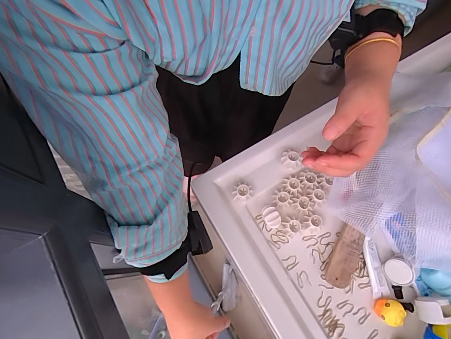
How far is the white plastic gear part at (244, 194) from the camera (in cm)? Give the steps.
Edges: (231, 193), (253, 193)
Physical size ≈ 3.6 cm
Size in the image = 253 − 231 = 22 px
Focal length ≈ 270 px
Depth = focal length × physical size ÷ size in the image = 270 × 3.6 ÷ 22 = 44.2 cm
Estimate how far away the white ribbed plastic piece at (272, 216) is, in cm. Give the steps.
Edges: (271, 206), (271, 228)
Physical size ≈ 3.5 cm
Size in the image = 228 − 206 = 22 px
Depth = focal length × physical size ÷ size in the image = 270 × 3.5 ÷ 22 = 43.0 cm
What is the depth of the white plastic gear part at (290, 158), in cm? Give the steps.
Edges: (280, 160), (301, 160)
Physical size ≈ 3.6 cm
Size in the image = 301 − 280 = 21 px
Depth = focal length × physical size ÷ size in the image = 270 × 3.6 ÷ 21 = 46.3 cm
